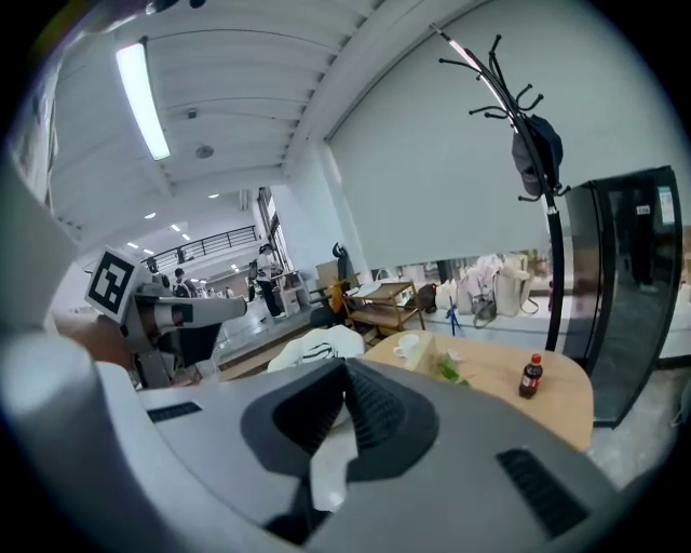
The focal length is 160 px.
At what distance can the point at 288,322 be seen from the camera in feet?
8.650

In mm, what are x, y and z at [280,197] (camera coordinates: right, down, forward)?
(-1510, -1781, 3193)

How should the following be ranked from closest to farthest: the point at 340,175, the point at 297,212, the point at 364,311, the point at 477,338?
the point at 477,338, the point at 364,311, the point at 340,175, the point at 297,212

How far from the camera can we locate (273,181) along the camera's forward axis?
8.058 ft

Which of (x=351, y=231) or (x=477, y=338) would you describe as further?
(x=351, y=231)

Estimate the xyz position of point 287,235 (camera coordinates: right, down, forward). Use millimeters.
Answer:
(-1406, -973, 3531)

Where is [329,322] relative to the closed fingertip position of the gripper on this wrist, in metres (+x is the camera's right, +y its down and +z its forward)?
(-0.204, 0.422, 1.618)

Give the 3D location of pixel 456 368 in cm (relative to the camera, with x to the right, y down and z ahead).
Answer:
(43.9, 37.2, 55.1)

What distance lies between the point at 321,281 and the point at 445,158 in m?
2.310

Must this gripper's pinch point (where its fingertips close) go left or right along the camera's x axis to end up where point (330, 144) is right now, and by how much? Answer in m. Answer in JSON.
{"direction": "left", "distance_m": 0.233}

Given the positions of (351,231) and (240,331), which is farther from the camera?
(240,331)

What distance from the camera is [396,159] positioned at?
1.221m

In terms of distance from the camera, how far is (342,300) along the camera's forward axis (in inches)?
62.38

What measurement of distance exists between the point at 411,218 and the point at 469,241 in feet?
1.715

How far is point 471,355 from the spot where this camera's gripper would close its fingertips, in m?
0.774

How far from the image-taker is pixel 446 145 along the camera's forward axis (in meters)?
0.871

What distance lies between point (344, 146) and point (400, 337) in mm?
2068

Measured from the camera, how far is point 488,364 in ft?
1.602

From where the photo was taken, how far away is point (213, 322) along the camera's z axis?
0.154 meters

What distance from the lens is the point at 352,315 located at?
157.8 centimetres

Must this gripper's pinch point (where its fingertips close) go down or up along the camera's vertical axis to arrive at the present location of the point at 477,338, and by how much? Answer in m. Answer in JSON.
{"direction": "down", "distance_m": 0.389}

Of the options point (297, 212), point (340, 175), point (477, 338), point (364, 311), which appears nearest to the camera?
point (477, 338)

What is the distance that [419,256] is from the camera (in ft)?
4.639

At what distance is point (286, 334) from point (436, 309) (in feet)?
6.750

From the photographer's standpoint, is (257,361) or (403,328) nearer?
(403,328)

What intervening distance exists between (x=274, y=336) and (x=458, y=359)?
2417 millimetres

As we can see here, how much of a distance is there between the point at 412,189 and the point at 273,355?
96.42 inches
